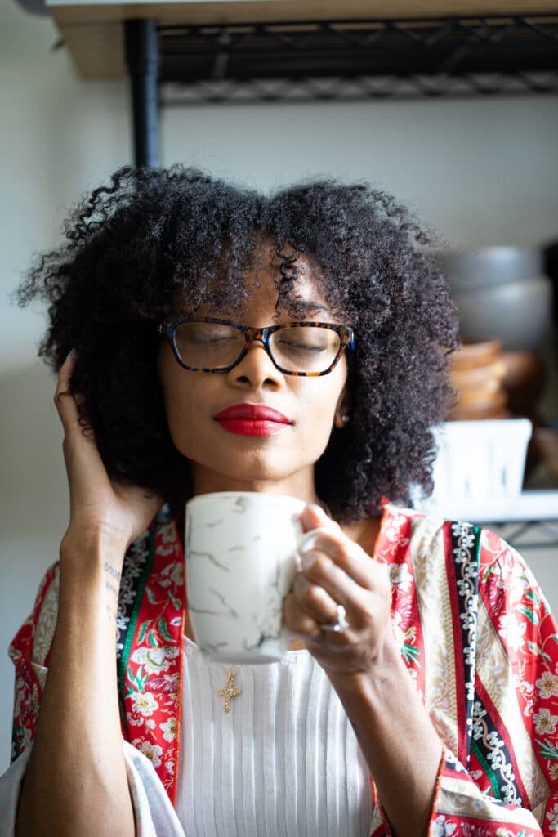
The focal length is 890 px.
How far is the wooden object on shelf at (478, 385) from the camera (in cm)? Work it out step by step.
Endpoints: (478, 342), (478, 419)
Real size ≈ 10.1 cm
Size in the image = 419 - 342 = 77 px
Depth = focal length · real size / size in the image = 890 · 10.1 / 77 = 116.7 cm
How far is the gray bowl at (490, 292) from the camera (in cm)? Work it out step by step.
Endpoints: (451, 292), (550, 292)
Real size ≈ 13.6 cm
Size in the image = 550 - 451 = 99 px
Depth = focal length · real size / size in the image = 890 · 13.6 / 99 = 122.3 cm
